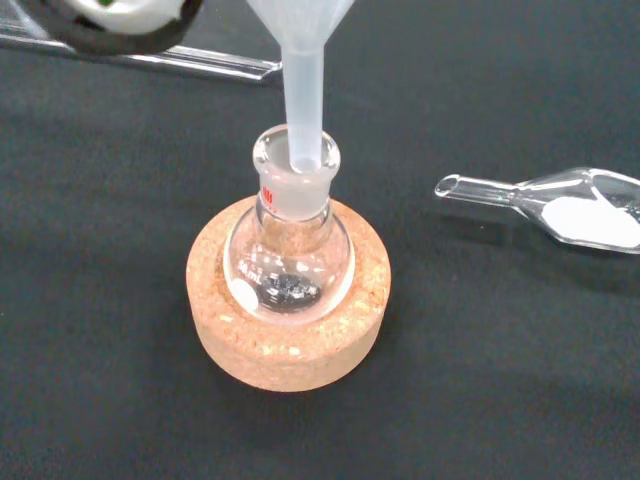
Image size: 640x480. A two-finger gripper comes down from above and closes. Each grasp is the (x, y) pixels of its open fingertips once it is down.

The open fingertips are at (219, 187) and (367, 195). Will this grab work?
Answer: Yes

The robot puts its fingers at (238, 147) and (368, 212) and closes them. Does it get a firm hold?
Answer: Yes

